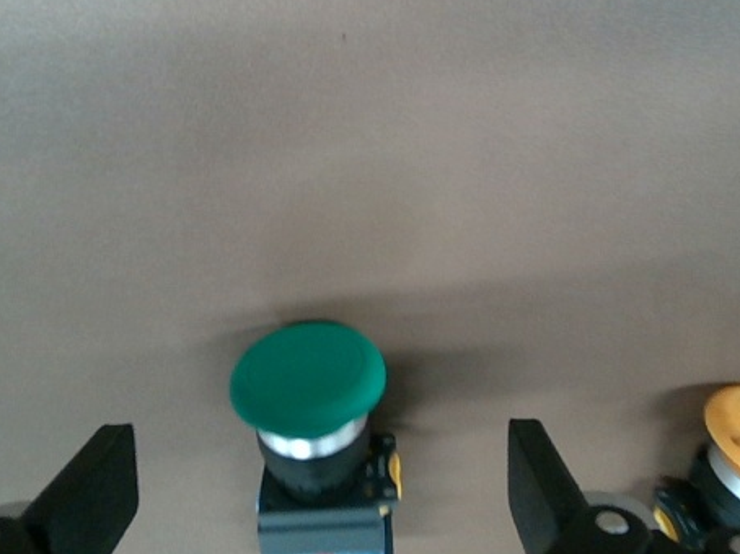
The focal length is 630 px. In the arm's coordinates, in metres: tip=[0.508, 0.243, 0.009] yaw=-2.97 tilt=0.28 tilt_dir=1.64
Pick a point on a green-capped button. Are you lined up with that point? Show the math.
Green-capped button: at (308, 388)
Going straight down, the gripper lands at: (325, 436)
Gap right in the image ≈ -0.003 m
Gap up in the image ≈ 0.018 m
Image right, in the arm's axes = (cos(yaw), sin(yaw)) = (cos(-2.97), sin(-2.97)) = (-0.985, -0.171)
Image up, in the arm's axes = (-sin(yaw), cos(yaw)) = (0.171, -0.985)
Move = gap right * image right + gap up * image up = -0.003 * (-0.985, -0.171) + 0.018 * (0.171, -0.985) = (0.006, -0.017) m
Goal = tip + move = (0.508, 0.243) + (0.006, -0.017) = (0.514, 0.226) m
Length of the move = sqrt(0.006^2 + (-0.017)^2) = 0.018 m
Lined up (within 0.02 m)? 0.018 < 0.02, so yes
